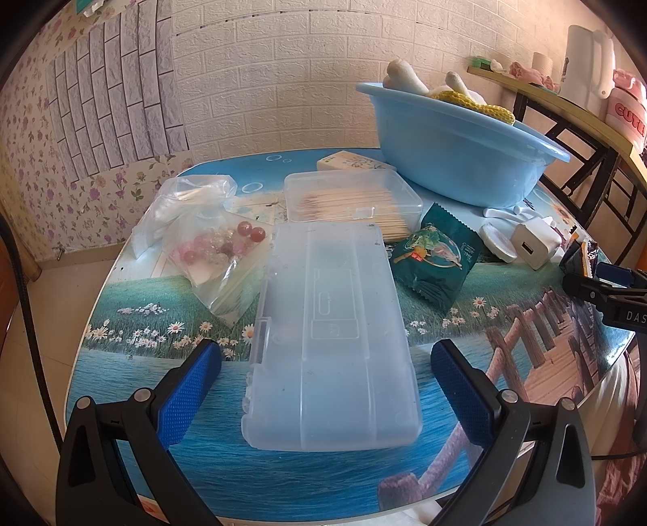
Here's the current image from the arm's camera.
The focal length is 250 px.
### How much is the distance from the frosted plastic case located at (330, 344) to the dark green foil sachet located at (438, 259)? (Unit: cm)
Approx. 9.5 centimetres

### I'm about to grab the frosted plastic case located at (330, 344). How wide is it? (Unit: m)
Approx. 0.057 metres

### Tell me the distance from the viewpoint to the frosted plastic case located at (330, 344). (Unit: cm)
Approx. 8.6 centimetres

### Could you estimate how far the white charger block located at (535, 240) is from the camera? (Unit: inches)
Approx. 5.7 inches

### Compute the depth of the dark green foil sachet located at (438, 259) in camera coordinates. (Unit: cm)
Approx. 14.3 centimetres

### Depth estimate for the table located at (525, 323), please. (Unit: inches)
Approx. 4.7 inches

